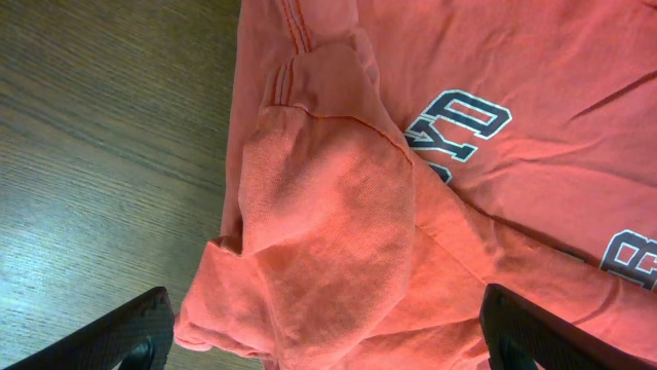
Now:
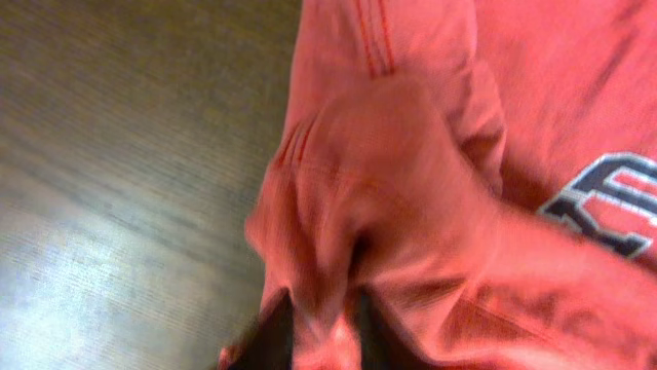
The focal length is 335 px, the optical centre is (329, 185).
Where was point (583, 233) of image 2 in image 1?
[435, 144]
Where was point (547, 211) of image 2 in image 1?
[412, 129]
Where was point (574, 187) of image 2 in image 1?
[427, 113]
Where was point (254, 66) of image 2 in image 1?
[208, 32]
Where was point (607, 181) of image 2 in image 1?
[446, 108]
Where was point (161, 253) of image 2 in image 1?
[144, 174]
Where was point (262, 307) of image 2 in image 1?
[223, 210]
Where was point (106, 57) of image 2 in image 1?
[94, 24]
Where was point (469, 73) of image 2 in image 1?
[353, 35]
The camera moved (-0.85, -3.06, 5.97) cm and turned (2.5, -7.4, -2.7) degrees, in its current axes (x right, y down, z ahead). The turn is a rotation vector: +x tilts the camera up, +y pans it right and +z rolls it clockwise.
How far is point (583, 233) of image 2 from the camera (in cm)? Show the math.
Same point in image 1: (435, 144)
Lens distortion: small
Corrected for the turn = (435, 144) rotated by (-2.5, 7.4, 2.7) degrees = (486, 163)
Disparity in x = 486 − 583 = -97 px
Pixels from centre = 486 − 329 = 157 px
Depth = (focal length × move right − pixels from centre × move ahead) ÷ disparity = (335 × (-0.85) − 157 × 5.97) ÷ (-97) = (-284.75 − 937.29) ÷ (-97) = -1222.04 ÷ (-97) = 12.6 cm
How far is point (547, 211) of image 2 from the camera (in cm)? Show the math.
Same point in image 1: (412, 129)
Lens distortion: small
Corrected for the turn = (412, 129) rotated by (-2.5, 7.4, 2.7) degrees = (461, 147)
Disparity in x = 461 − 547 = -86 px
Pixels from centre = 461 − 329 = 132 px
Depth = (focal length × move right − pixels from centre × move ahead) ÷ disparity = (335 × (-0.85) − 132 × 5.97) ÷ (-86) = (-284.75 − 788.04) ÷ (-86) = -1072.79 ÷ (-86) = 12.5 cm
